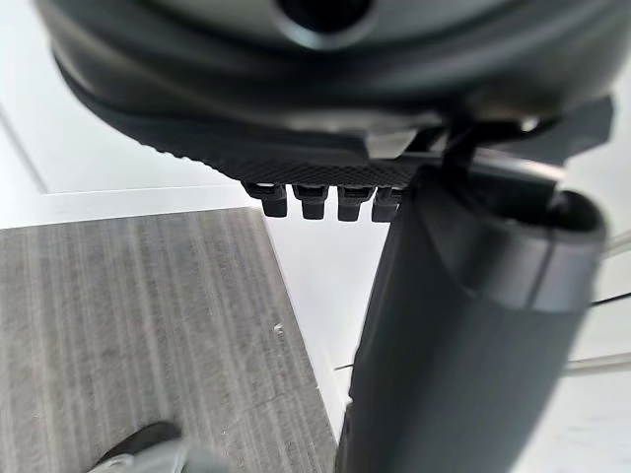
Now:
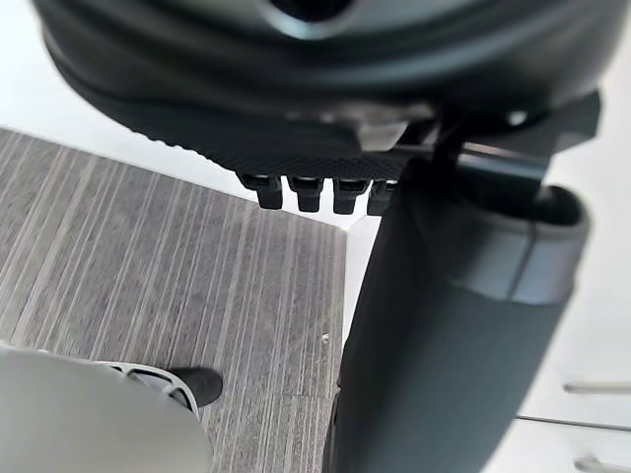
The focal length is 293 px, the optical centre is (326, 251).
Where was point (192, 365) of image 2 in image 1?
[136, 428]
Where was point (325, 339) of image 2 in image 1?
[279, 329]
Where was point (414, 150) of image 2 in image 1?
on the gripper
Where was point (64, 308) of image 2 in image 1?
out of view
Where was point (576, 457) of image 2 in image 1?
hidden
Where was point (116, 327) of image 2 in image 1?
[24, 429]
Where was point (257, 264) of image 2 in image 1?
[168, 285]
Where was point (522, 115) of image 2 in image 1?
moved
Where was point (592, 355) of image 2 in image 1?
hidden
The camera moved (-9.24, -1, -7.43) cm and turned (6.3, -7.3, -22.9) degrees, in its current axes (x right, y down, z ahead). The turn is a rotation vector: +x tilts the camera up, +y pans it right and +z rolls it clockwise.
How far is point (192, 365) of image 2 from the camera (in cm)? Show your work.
Match in image 1: (136, 428)
Lens distortion: small
Without the rotation = (136, 428) rotated by (-6.3, 7.3, 22.9) degrees = (119, 375)
Disparity in x = 119 - 192 = -73 px
Pixels from centre = 119 - 326 = -207 px
Depth = (focal length * move right - pixels from centre * move ahead) / disparity = (293 * (-9.24) - (-207) * (-7.43)) / (-73) = (-2707.32 - 1538.01) / (-73) = -4245.33 / (-73) = 58.2 cm
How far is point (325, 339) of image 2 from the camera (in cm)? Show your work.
Match in image 1: (279, 329)
Lens distortion: small
Without the rotation = (279, 329) rotated by (-6.3, 7.3, 22.9) degrees = (282, 344)
Disparity in x = 282 - 325 = -43 px
Pixels from centre = 282 - 326 = -44 px
Depth = (focal length * move right - pixels from centre * move ahead) / disparity = (293 * (-9.24) - (-44) * (-7.43)) / (-43) = (-2707.32 - 326.92) / (-43) = -3034.24 / (-43) = 70.6 cm
